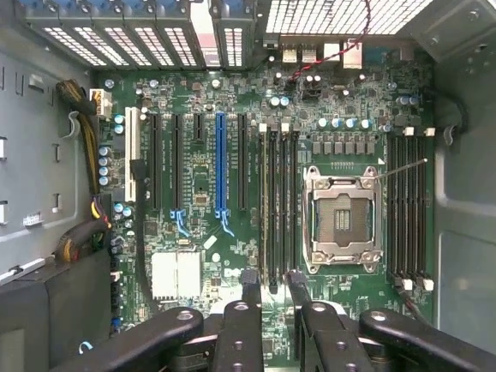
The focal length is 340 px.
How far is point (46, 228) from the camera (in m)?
0.25
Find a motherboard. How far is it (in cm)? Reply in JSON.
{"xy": [268, 162], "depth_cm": 32.2}
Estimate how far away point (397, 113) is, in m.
0.33
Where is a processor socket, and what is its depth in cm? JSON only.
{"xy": [341, 205], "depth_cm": 32.4}
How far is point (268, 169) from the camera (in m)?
0.32
